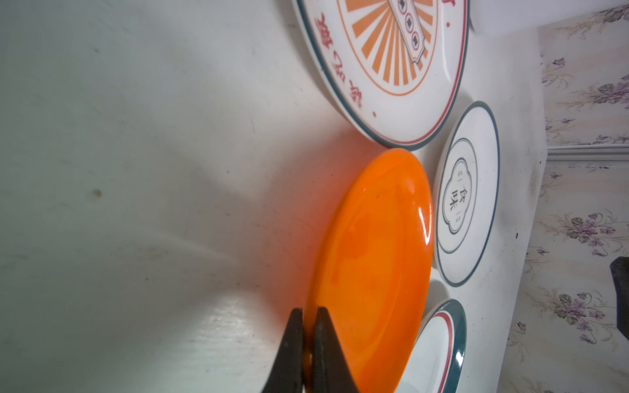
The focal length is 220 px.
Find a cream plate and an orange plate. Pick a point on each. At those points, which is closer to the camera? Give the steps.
Cream plate: at (468, 172), depth ≈ 25.5 cm
Orange plate: at (372, 271), depth ≈ 14.2 cm
Depths: 14.2 < 25.5
Closer to the camera: orange plate
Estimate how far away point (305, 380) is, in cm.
7.0
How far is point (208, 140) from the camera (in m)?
0.085
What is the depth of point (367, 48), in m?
0.127
